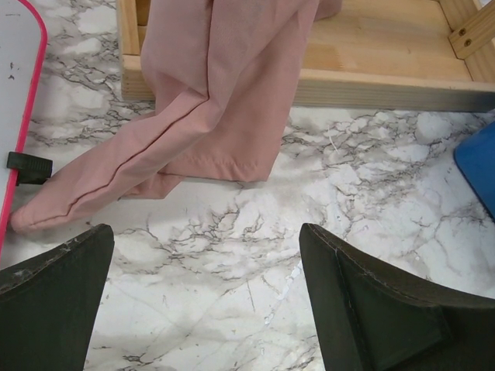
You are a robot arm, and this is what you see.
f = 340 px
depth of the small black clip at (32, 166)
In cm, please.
26.0 cm from the camera.
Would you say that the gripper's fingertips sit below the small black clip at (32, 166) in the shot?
Yes.
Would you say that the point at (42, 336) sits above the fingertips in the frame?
No.
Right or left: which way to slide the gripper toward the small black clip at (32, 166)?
Hmm, left.
